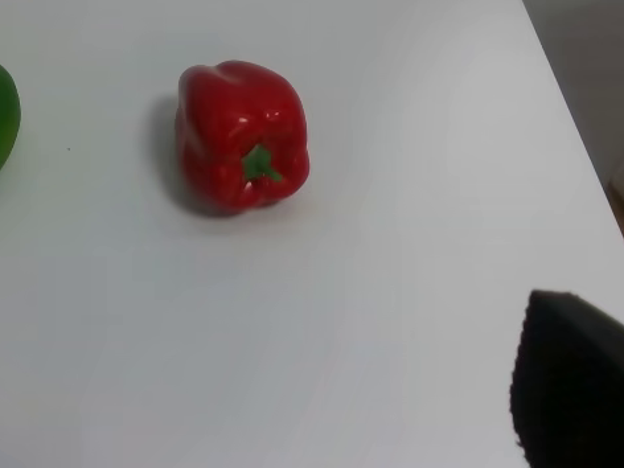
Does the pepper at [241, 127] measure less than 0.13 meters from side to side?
yes
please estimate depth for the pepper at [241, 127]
around 16.6 inches
